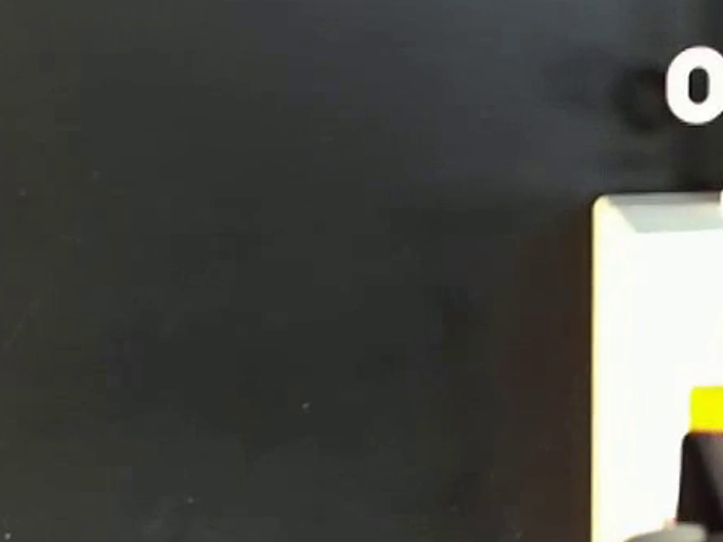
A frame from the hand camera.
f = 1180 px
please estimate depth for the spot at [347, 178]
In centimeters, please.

24.2 centimeters

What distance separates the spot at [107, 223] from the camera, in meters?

0.247 meters

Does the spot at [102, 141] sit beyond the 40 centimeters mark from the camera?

No

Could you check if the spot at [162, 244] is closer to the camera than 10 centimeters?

No

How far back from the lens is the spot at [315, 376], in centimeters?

25.4 centimeters

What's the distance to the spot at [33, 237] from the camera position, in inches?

9.8 inches

